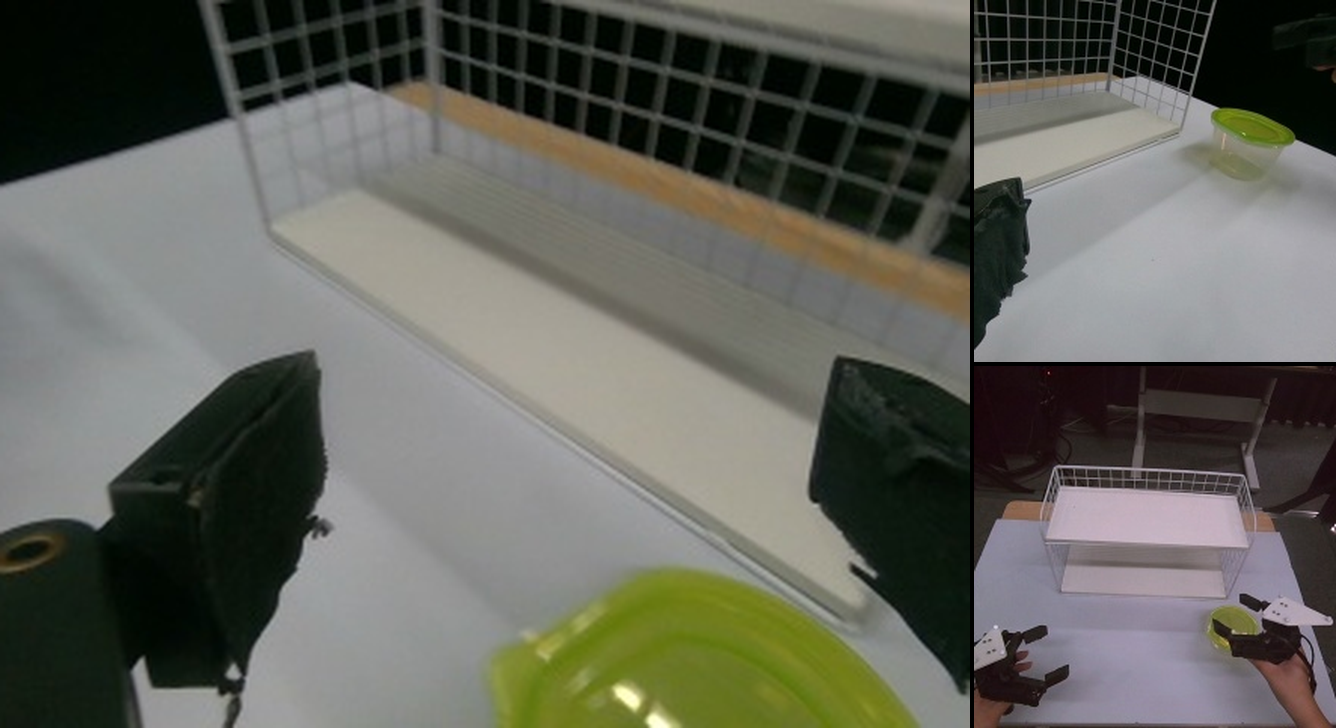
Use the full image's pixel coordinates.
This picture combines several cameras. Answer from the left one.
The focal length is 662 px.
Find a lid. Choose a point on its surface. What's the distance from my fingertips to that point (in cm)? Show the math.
Where the fingertips would meet: at (553, 401), depth ~ 11.2 cm
Lid: at (695, 650), depth ~ 23.0 cm
Forward = object depth - fingertip depth = 23.0 - 11.2 = 11.8 cm
Right of the fingertips ~ 5.9 cm
Down from the fingertips ~ 9.4 cm
Straight-line distance = sqrt(forward**2 + right**2 + down**2) = sqrt(11.8**2 + 5.9**2 + 9.4**2) = 16.2 cm
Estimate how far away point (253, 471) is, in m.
0.070
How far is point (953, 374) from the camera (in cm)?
33.9
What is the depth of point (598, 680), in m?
0.222
